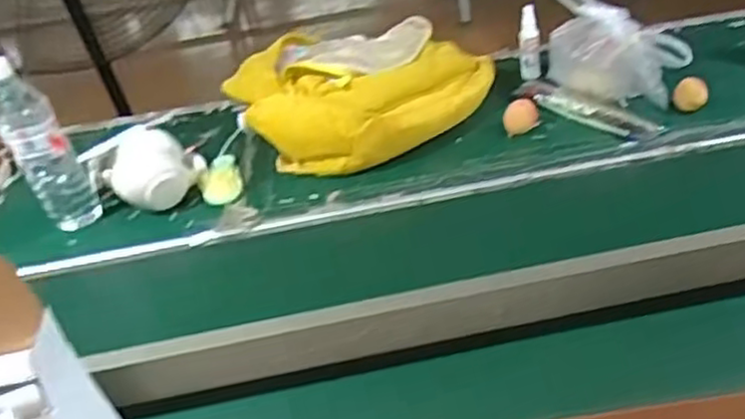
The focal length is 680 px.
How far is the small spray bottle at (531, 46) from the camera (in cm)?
113.5
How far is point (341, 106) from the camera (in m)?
1.02
